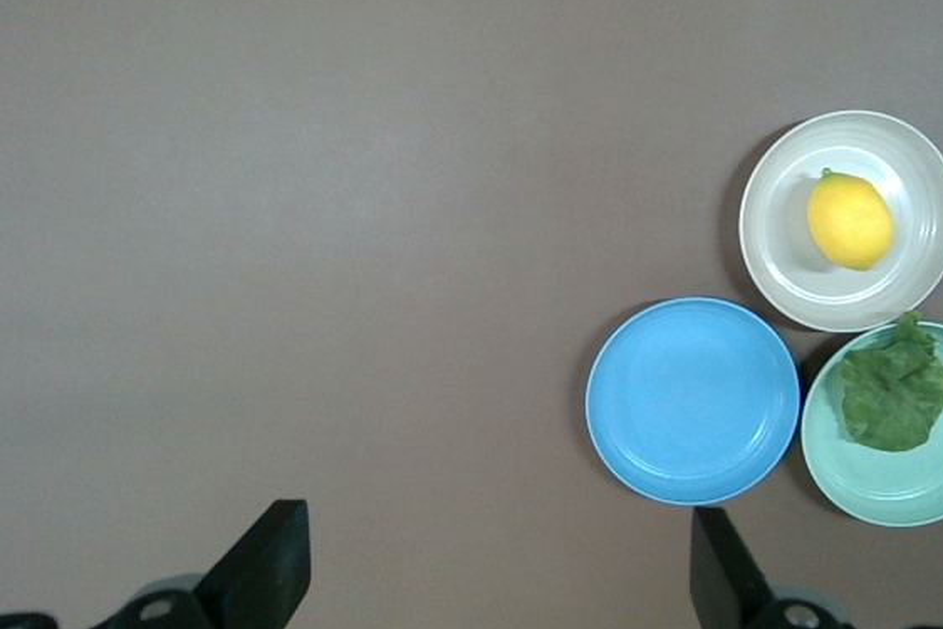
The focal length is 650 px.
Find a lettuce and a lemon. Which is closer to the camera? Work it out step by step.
Lettuce: at (896, 386), depth ≈ 60.8 cm
Lemon: at (851, 225), depth ≈ 53.6 cm
Depths: 53.6 < 60.8
Closer: lemon
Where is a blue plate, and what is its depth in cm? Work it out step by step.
Position in the image: (692, 395)
Endpoints: (586, 400), (797, 400)
Span in the image = 797 - 586 = 211 px
True span ≈ 19.5 cm
Distance from the camera = focal length * true span / span in the image = 650 * 19.5 / 211 = 60.1 cm
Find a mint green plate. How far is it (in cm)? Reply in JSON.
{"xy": [915, 487], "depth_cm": 61.9}
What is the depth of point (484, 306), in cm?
61.6
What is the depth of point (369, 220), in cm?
60.9
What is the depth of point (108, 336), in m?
0.625
